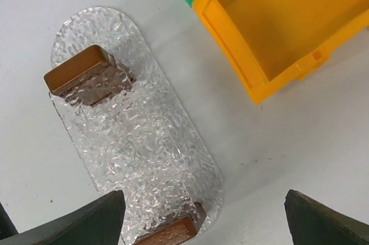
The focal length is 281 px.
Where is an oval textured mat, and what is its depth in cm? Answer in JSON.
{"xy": [190, 144], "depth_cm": 32.0}
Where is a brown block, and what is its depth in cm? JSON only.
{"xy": [90, 76], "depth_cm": 25.7}
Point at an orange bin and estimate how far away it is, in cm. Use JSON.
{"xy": [289, 34], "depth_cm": 30.1}
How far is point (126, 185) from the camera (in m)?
0.330
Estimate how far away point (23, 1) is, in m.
0.342
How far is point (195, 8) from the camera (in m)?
0.280
